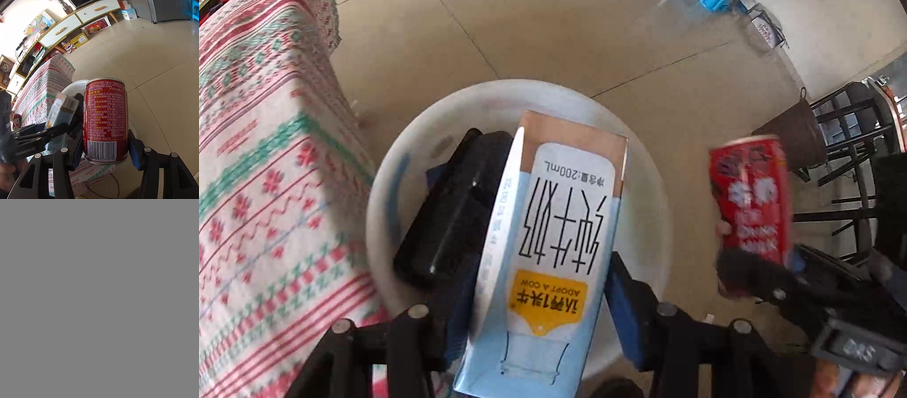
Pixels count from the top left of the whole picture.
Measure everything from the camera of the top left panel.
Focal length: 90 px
depth order the surface at [38, 106] vs the red can at [105, 119] - farther ... surface at [38, 106]
greater camera distance (the surface at [113, 86], the surface at [176, 117]) ... surface at [176, 117]
distance between the surface at [110, 88] and the red can at [105, 119] (cm) ... 3.1
the surface at [95, 160] range from camera (cm) ... 7.7
front-most of the surface at [43, 80], the surface at [110, 88] ... surface at [110, 88]
3D dist the surface at [95, 160] to the surface at [43, 80] (cm) ... 38.7
the surface at [114, 102] distance from viewpoint (cm) ... 8.8
real distance the surface at [114, 102] to the surface at [176, 117] (cm) ... 43.9
